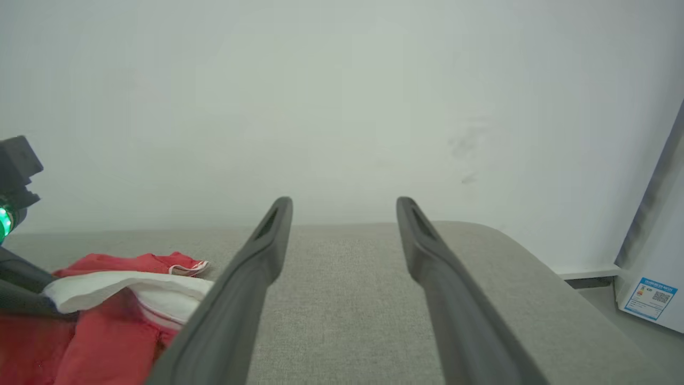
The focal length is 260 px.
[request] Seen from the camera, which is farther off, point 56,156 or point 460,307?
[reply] point 56,156
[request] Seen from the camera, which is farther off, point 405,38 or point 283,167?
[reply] point 283,167
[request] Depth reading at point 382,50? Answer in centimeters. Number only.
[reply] 53.3
